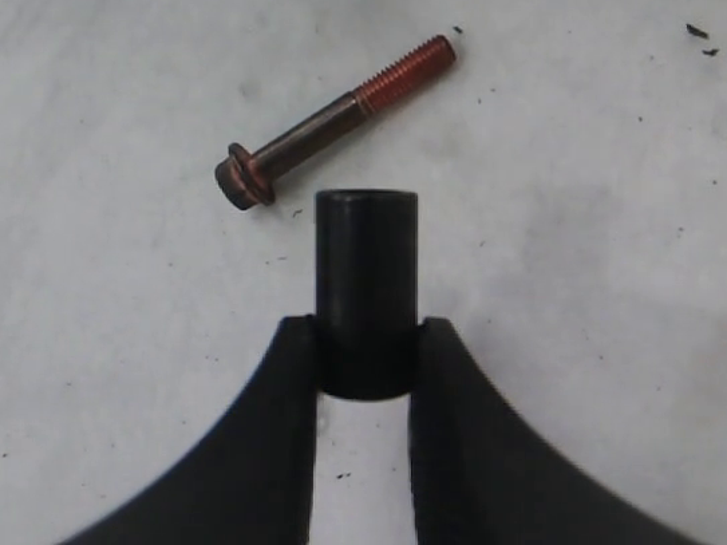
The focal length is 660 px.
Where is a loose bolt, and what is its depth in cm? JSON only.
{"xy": [335, 123], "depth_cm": 18.5}
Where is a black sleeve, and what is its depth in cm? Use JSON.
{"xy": [366, 279], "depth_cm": 11.2}
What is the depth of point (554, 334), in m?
0.16
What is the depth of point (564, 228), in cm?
16.8
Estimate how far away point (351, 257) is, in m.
0.11
